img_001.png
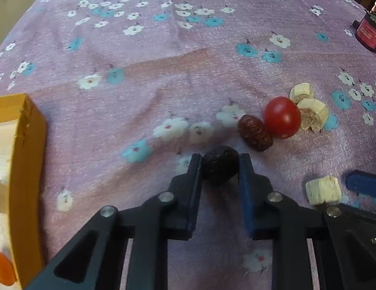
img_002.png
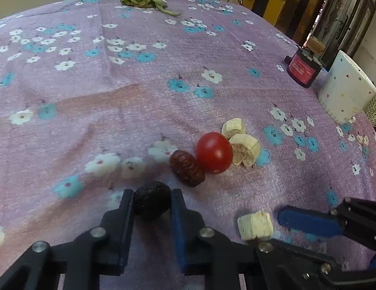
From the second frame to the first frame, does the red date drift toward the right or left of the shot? right
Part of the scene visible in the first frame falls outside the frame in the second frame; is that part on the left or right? left
